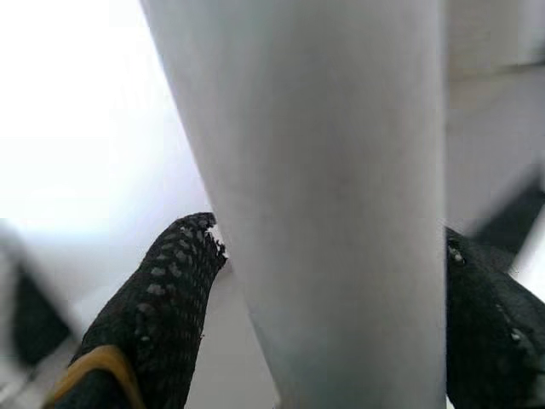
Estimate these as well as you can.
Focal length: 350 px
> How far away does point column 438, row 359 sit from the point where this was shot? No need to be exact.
0.06 m
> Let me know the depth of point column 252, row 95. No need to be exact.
0.05 m
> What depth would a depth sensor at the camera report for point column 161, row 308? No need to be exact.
0.06 m
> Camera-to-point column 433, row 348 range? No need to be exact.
0.06 m
